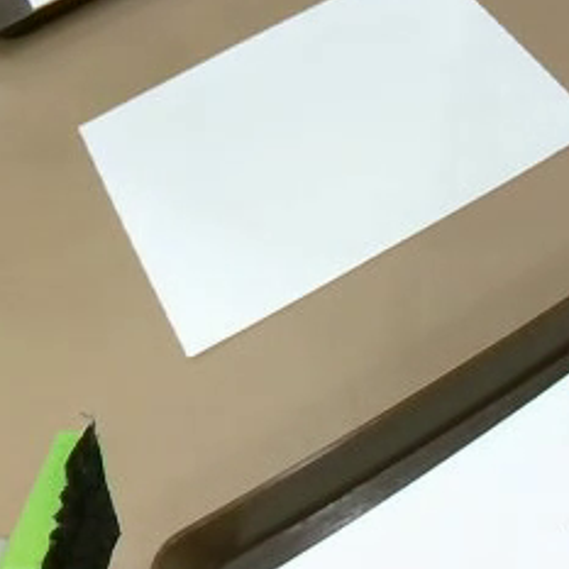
Query: please estimate depth for the paper sheet at column 372, row 113
Reply in plain English.
Result: I'd estimate 582 mm.
Query: From the image, estimate how long the paper sheet at column 372, row 113 really is. Reply in plain English.
Result: Roughly 291 mm at its longest.
